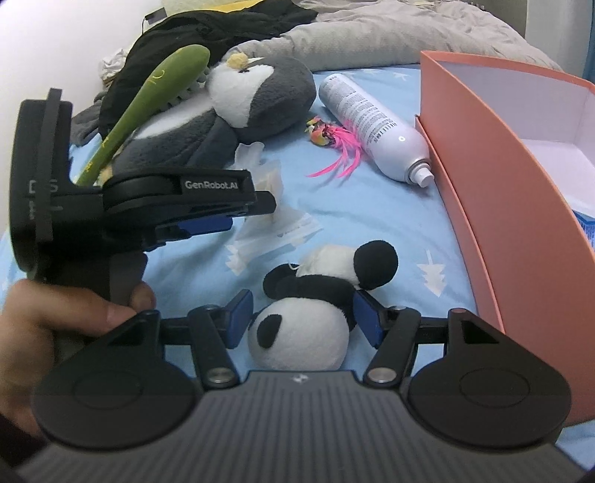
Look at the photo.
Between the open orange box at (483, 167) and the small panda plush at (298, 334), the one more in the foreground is the small panda plush.
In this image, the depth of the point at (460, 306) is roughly seven inches.
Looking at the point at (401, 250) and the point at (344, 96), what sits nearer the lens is the point at (401, 250).
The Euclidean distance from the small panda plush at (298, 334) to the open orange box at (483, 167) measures six inches.
